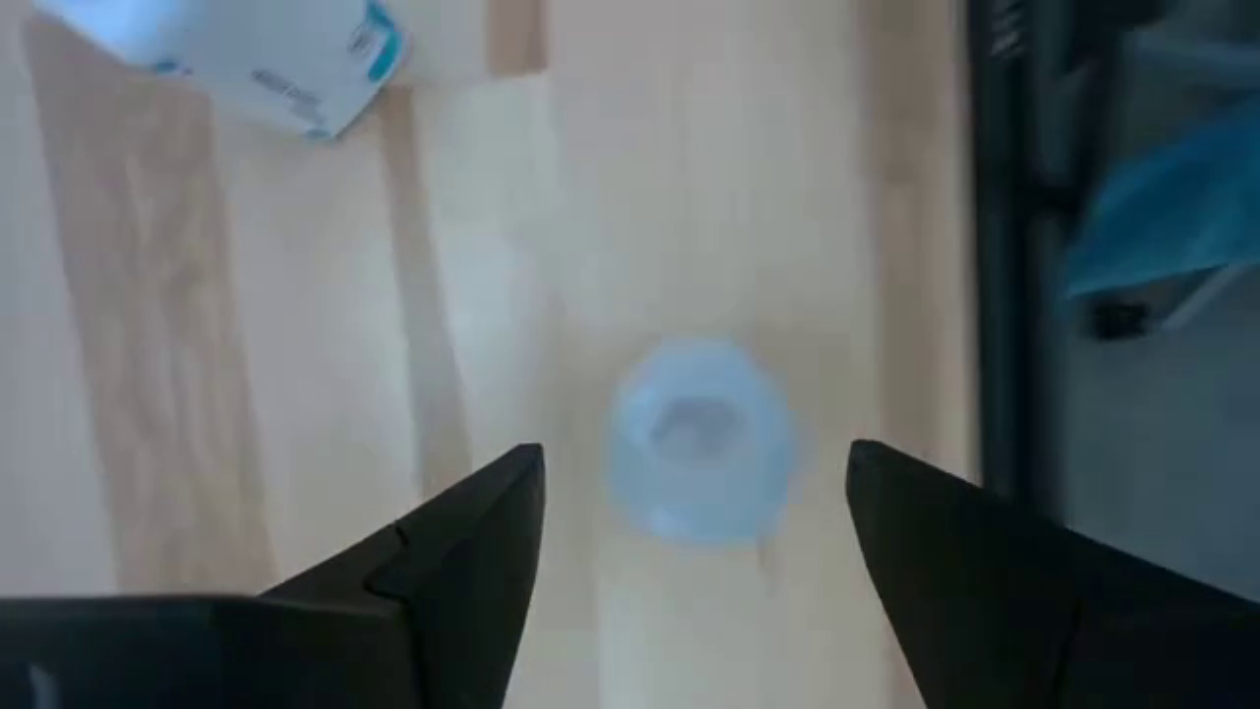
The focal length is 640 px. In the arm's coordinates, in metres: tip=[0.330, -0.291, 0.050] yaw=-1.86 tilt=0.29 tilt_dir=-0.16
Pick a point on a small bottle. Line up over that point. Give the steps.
Small bottle: pixel (705, 444)
Where the gripper would land: (685, 424)
Gap right in the picture ≈ 0.005 m
Gap up in the picture ≈ -0.006 m
Picture right, in the arm's axes = (cos(yaw), sin(yaw)) = (cos(-1.86), sin(-1.86)) = (-0.285, -0.958)
Picture up, in the arm's axes = (-sin(yaw), cos(yaw)) = (0.958, -0.285)
Move = gap right * picture right + gap up * picture up = 0.005 * (-0.285, -0.958) + (-0.006) * (0.958, -0.285) = (-0.007, -0.003) m
Target = tip + move = (0.330, -0.291) + (-0.007, -0.003) = (0.323, -0.294) m
Length of the move = sqrt((-0.007)^2 + (-0.003)^2) = 0.008 m
Lined up already (within 0.02 m)? 0.008 < 0.02, so yes
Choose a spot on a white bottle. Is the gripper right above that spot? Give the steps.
White bottle: pixel (296, 58)
Where the gripper would land: (685, 424)
Gap right in the picture ≈ -0.078 m
Gap up in the picture ≈ 0.078 m
Picture right, in the arm's axes = (cos(yaw), sin(yaw)) = (cos(-1.86), sin(-1.86)) = (-0.285, -0.958)
Picture up, in the arm's axes = (-sin(yaw), cos(yaw)) = (0.958, -0.285)
Move = gap right * picture right + gap up * picture up = -0.078 * (-0.285, -0.958) + 0.078 * (0.958, -0.285) = (0.097, 0.052) m
Target = tip + move = (0.330, -0.291) + (0.097, 0.052) = (0.427, -0.239) m
Length of the move = sqrt(0.097^2 + 0.052^2) = 0.110 m
Lined up (within 0.02 m)? 0.110 >= 0.02, so no
